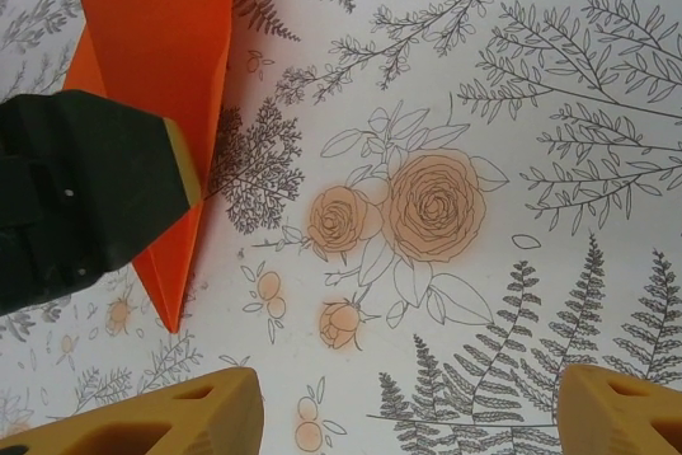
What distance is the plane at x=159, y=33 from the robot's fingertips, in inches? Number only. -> 7.6
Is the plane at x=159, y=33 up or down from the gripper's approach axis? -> up
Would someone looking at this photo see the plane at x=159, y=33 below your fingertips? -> no
